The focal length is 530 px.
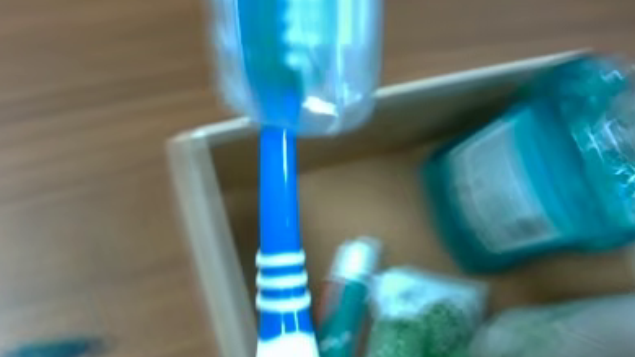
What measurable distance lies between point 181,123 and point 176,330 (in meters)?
0.12

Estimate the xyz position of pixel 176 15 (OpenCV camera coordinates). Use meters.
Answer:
(-0.085, -0.098, 0.320)

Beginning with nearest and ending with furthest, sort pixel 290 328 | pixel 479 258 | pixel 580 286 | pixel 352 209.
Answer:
pixel 290 328, pixel 479 258, pixel 352 209, pixel 580 286

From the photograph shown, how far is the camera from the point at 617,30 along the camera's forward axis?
400mm

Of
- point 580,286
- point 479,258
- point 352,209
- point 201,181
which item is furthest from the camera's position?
point 580,286

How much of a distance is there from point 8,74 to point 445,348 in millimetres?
279

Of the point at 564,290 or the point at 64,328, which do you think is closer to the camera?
the point at 64,328

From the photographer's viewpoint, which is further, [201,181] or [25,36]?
[25,36]

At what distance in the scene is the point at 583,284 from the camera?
13.19 inches

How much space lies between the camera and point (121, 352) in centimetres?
26.1

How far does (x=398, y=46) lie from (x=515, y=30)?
0.09 m

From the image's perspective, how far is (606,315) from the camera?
0.663ft

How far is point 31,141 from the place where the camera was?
0.919 feet

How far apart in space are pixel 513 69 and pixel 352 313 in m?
0.14

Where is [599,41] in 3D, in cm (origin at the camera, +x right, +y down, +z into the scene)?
(20.3, -9.8, 39.3)

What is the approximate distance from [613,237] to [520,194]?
4.2cm

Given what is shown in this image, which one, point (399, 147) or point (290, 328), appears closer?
point (290, 328)

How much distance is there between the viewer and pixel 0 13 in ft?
0.97

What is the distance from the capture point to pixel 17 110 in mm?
283

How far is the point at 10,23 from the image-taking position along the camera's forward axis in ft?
0.97

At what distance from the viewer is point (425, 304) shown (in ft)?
0.91

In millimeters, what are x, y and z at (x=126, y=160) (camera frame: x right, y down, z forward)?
(-106, -10, 289)

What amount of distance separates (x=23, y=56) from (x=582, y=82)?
28.0cm
